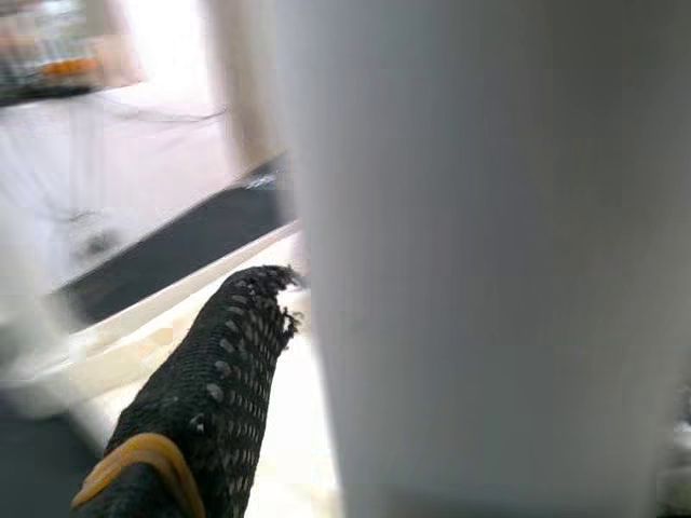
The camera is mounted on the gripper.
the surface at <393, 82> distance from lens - 3.8 centimetres
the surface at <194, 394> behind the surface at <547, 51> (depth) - 2.5 centimetres
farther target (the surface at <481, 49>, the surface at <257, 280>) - the surface at <257, 280>
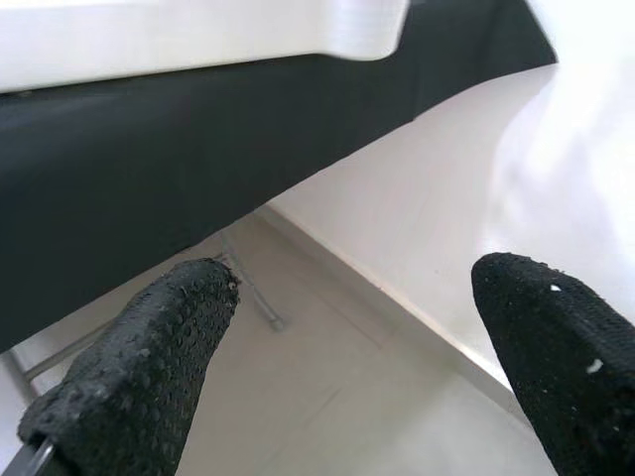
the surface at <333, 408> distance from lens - 88.5 centimetres
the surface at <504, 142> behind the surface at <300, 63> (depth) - 29.4 centimetres
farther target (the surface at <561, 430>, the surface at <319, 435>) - the surface at <319, 435>
